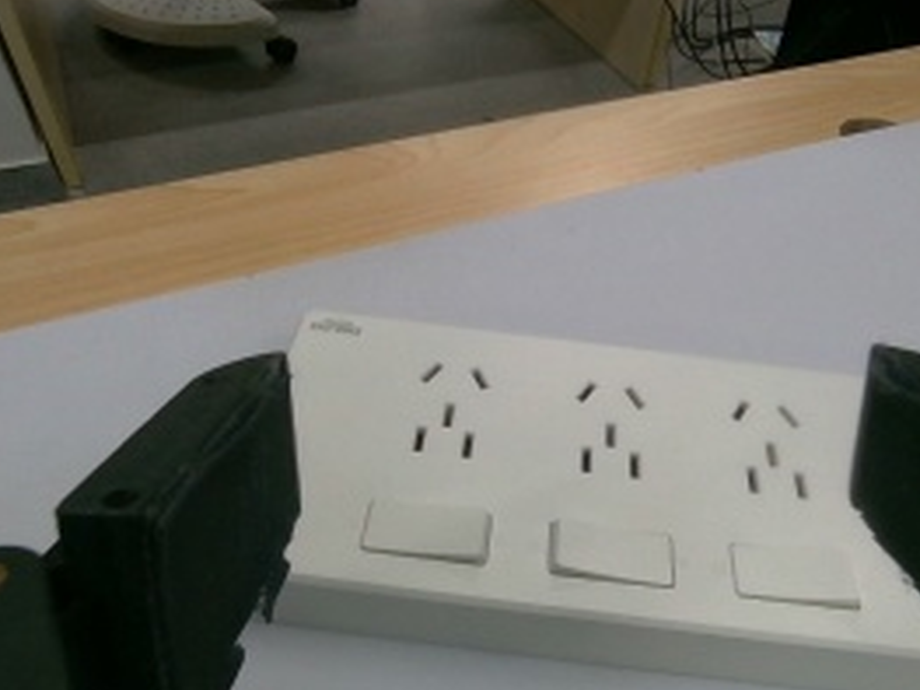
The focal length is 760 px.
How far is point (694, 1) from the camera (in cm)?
160.2
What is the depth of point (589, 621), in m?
0.173
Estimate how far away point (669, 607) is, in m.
0.173
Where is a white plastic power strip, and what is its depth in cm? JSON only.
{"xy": [575, 502], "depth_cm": 19.1}
